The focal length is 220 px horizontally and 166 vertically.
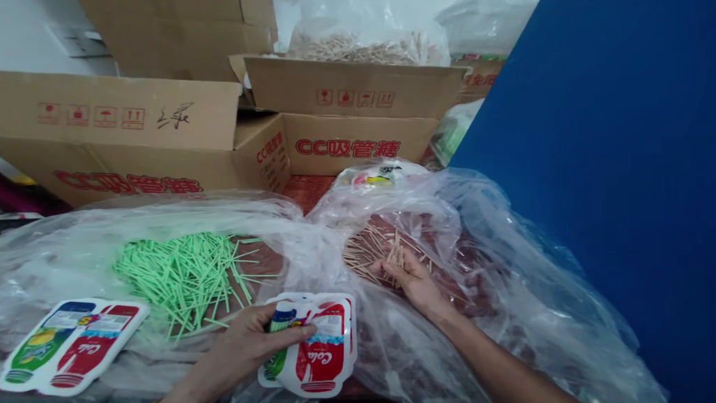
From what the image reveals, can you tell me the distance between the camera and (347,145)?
25.12 inches

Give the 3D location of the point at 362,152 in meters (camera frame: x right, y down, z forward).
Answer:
(0.009, -0.194, 0.668)

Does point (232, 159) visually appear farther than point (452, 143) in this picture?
No

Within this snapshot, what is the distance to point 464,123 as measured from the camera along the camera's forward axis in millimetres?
615

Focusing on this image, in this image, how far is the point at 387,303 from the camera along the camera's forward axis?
0.351m

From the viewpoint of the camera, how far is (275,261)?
0.447 metres

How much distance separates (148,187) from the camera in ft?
1.300

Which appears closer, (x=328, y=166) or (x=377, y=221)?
(x=377, y=221)

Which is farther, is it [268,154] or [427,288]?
[268,154]

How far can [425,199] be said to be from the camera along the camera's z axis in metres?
0.451

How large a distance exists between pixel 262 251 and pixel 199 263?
119 millimetres

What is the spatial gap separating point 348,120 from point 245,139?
0.988 ft

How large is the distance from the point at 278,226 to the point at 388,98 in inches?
18.29

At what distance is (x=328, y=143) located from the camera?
0.629 m

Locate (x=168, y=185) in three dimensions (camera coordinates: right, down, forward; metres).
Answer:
(-0.369, -0.043, 0.392)

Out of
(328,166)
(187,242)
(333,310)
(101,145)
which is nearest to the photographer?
(333,310)

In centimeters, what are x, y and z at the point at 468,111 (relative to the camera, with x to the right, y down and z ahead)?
(28.3, -31.0, 61.9)

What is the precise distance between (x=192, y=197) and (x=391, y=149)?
54.2 centimetres

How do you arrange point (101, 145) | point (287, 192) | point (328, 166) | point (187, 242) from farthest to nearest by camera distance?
point (328, 166) > point (287, 192) > point (187, 242) > point (101, 145)

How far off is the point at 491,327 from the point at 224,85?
645 mm

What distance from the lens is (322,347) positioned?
0.234 m

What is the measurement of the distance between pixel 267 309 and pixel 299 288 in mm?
131

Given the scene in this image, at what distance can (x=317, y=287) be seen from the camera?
1.181 feet
